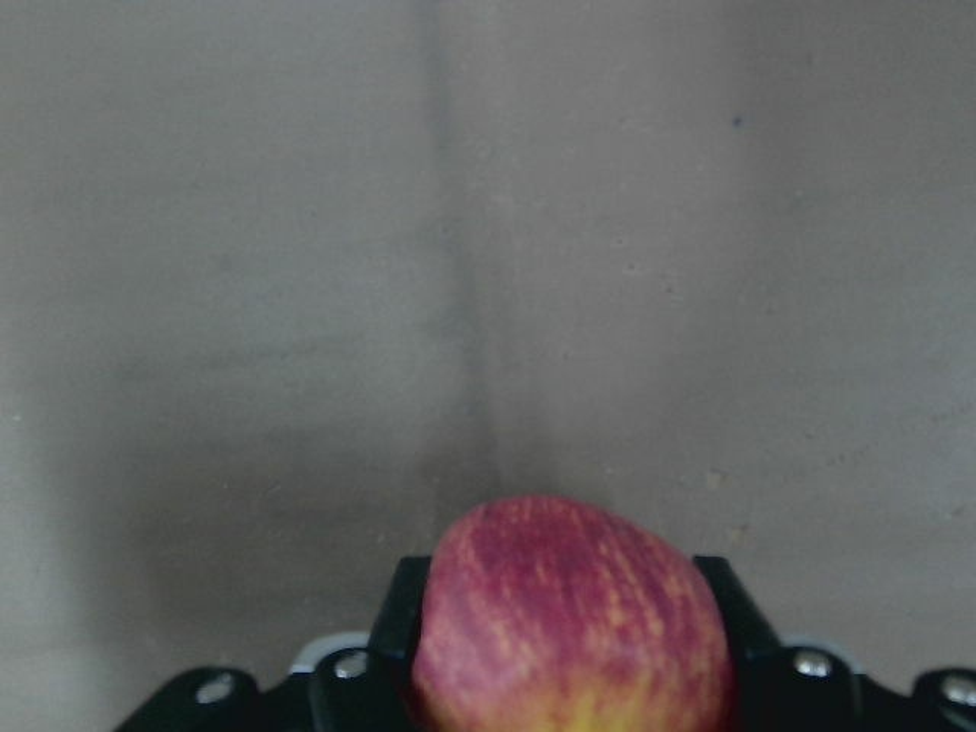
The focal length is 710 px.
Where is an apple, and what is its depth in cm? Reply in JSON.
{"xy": [568, 621], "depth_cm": 10.2}
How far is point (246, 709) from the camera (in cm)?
10.4
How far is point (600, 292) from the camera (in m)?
0.14
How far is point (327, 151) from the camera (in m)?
0.14
